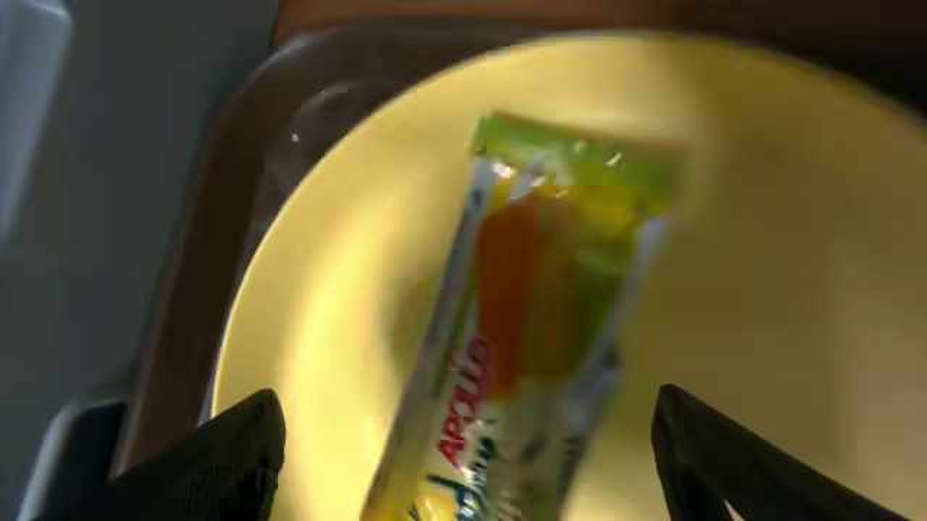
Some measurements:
Pretend the robot grabs the round yellow plate at (753, 217) and brings it to the green-and-orange snack wrapper at (536, 306). Does the gripper carry it left or right in the frame? -> left
On the screen, to get to the green-and-orange snack wrapper at (536, 306), which vertical direction does the round yellow plate at (753, 217) need to take? -> down
